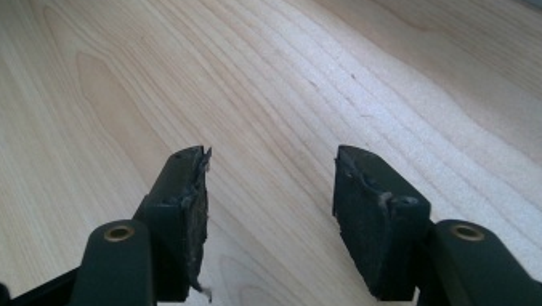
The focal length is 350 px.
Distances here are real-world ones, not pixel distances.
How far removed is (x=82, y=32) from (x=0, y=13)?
95 millimetres

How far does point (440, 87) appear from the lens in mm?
143

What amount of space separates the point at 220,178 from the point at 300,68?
0.063 meters

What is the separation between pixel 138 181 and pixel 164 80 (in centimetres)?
5.6

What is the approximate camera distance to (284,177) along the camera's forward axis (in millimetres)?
151

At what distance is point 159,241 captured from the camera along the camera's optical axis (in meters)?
0.071

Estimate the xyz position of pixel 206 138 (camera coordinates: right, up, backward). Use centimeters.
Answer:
(-3.2, 0.7, -16.7)

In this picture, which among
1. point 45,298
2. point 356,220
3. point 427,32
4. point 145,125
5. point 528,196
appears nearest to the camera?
point 45,298

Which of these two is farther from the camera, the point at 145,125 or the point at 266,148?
the point at 145,125

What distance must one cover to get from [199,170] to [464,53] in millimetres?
118

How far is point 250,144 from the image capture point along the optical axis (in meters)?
0.160

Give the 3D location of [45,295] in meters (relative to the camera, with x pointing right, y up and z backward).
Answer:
(-0.041, -0.026, -0.060)

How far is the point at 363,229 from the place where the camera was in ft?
0.275

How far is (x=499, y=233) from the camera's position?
0.125m

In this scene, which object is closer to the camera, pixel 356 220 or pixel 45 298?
pixel 45 298

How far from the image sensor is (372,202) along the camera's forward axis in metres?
0.077

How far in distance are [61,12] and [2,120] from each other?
3.28 inches

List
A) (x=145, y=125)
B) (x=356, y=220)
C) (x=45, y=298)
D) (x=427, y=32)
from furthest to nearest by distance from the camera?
(x=145, y=125)
(x=427, y=32)
(x=356, y=220)
(x=45, y=298)

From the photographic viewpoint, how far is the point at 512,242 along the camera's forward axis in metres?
0.123

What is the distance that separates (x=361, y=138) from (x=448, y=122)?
0.105 ft

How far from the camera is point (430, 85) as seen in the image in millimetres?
144

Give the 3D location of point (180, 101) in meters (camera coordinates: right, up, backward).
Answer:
(-0.047, 0.027, -0.177)

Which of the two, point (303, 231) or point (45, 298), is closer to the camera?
point (45, 298)
